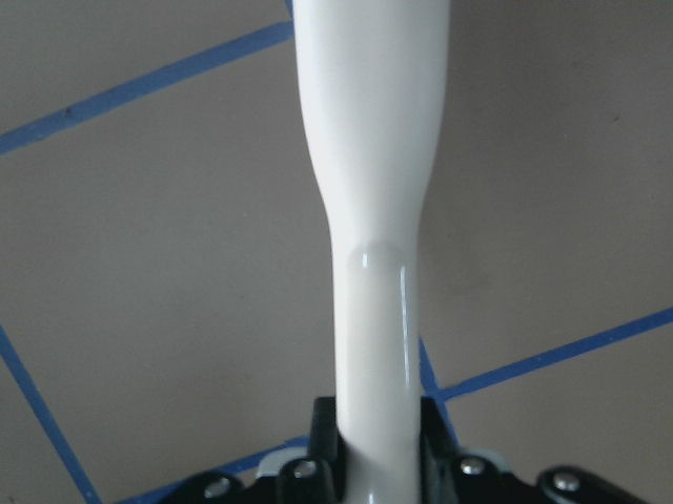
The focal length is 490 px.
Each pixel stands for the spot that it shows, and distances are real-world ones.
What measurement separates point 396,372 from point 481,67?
0.677ft

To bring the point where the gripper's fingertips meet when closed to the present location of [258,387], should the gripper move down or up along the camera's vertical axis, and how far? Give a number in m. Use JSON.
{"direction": "down", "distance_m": 0.029}

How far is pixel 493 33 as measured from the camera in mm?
265

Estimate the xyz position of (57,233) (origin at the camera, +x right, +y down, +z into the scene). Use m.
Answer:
(-0.167, -0.009, 0.284)

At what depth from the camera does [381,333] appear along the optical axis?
0.123 meters

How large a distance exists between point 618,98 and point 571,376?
0.174 m

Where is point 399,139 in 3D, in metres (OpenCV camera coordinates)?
(0.014, -0.026, 0.117)

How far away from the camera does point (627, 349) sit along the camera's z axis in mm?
313

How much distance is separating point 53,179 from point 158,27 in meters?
0.104

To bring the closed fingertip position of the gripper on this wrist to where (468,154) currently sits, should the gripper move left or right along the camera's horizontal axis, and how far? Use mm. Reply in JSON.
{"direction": "right", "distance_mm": 62}

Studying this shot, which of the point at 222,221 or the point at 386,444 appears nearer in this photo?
the point at 386,444

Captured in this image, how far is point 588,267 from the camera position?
0.299 meters

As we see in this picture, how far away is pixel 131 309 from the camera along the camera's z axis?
0.974ft

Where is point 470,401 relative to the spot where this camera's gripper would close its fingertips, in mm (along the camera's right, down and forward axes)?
(73, 40, 159)

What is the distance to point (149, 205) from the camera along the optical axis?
0.925 feet

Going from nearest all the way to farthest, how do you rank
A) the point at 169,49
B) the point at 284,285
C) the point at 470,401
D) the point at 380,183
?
1. the point at 380,183
2. the point at 169,49
3. the point at 284,285
4. the point at 470,401

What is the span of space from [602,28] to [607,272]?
0.142 meters

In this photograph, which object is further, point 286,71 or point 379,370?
point 286,71

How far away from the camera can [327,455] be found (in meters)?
0.122

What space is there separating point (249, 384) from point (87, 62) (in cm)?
21.0

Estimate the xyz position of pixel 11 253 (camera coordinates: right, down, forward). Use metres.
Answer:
(-0.196, 0.003, 0.286)

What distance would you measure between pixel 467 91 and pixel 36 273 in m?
0.274

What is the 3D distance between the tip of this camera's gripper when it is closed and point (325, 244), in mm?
147

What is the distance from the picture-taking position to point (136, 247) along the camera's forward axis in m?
0.288

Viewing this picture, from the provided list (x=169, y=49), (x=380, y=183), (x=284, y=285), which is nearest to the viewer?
(x=380, y=183)

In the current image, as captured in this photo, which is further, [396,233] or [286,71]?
[286,71]

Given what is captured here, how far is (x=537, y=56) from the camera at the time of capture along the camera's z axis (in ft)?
0.882
